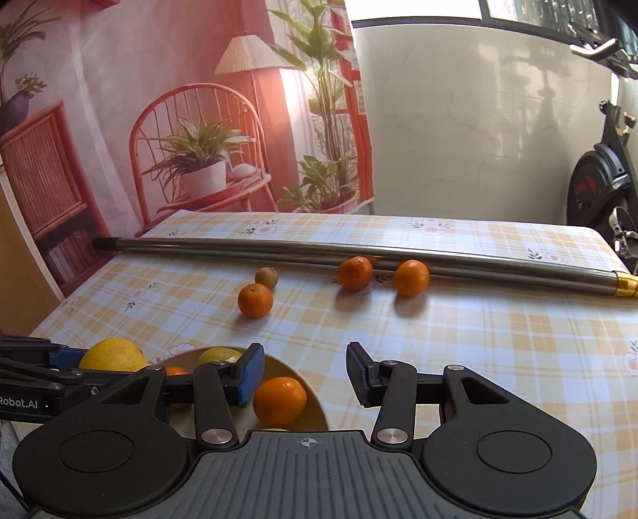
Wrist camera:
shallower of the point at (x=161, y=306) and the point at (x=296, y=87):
the point at (x=161, y=306)
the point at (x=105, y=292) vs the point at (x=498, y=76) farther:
the point at (x=498, y=76)
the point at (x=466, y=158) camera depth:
112.2 centimeters
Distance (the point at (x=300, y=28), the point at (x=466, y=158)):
88.7 centimeters
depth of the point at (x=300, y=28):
74.1 centimeters
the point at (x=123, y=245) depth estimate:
53.2 centimeters
